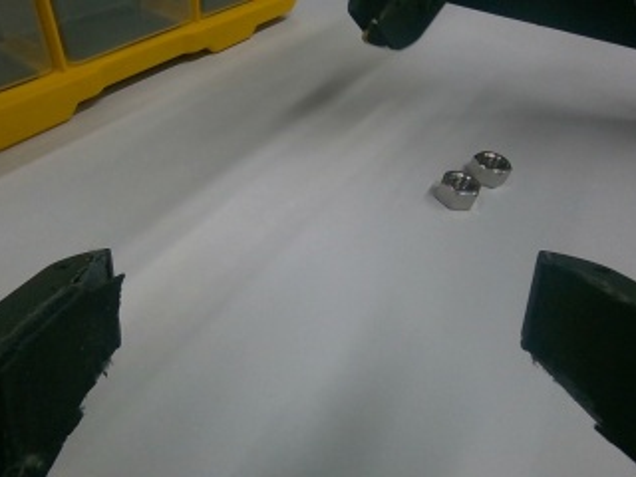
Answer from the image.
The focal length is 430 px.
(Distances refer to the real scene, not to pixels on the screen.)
**Question:** How much distance lies between the point at (x=398, y=70) and the point at (x=183, y=422), point to point? Tell me briefly.
**Answer:** I'd say 32 centimeters.

**Question:** What's the depth to the point at (x=183, y=422)? Tell me briefly.
**Answer:** I'd estimate 15 centimeters.

**Question:** whats closer to the camera the point at (x=48, y=311) or the point at (x=150, y=122)
Tell me briefly.
**Answer:** The point at (x=48, y=311) is closer to the camera.

**Question:** Estimate depth: the point at (x=72, y=18). Tell me briefly.
**Answer:** The camera is 25 centimeters from the point at (x=72, y=18).

